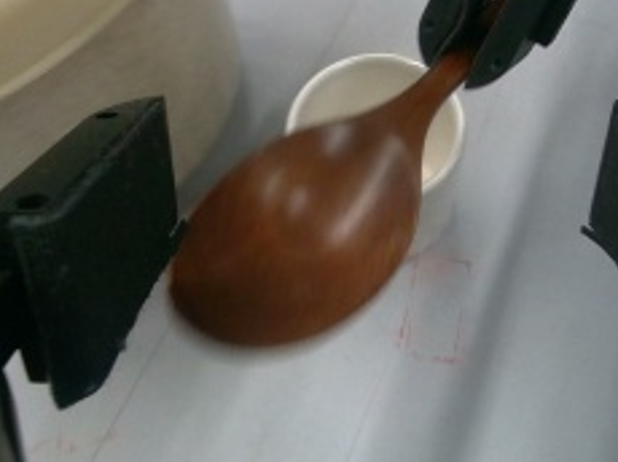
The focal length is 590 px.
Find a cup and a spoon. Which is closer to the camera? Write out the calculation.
Cup: pixel (364, 79), depth ≈ 22.2 cm
Spoon: pixel (302, 224), depth ≈ 10.7 cm
Comparison: 10.7 < 22.2
Closer: spoon
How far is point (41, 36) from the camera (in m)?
0.147
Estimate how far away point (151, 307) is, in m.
0.258
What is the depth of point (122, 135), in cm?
9.0
